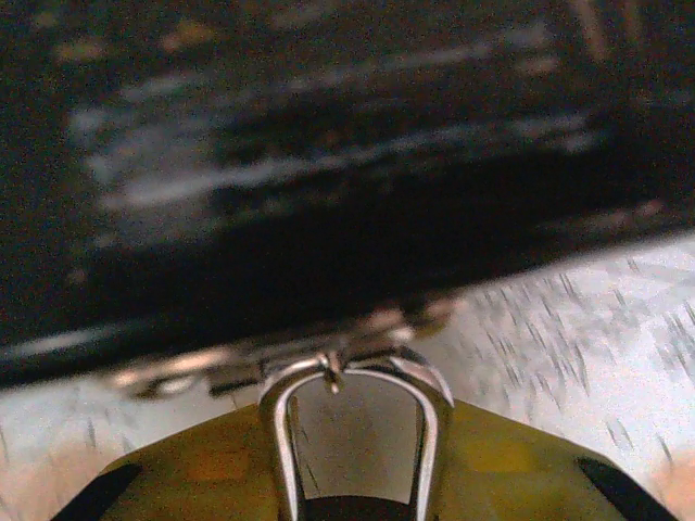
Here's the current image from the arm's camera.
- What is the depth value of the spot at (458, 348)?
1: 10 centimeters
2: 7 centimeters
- 1
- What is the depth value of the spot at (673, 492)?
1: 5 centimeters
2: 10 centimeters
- 2
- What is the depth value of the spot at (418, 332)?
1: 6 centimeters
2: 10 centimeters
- 2
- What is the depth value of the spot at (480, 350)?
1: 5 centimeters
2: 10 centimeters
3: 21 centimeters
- 2
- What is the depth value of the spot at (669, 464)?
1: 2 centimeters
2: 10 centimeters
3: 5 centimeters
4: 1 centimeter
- 2
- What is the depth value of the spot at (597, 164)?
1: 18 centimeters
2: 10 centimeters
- 2
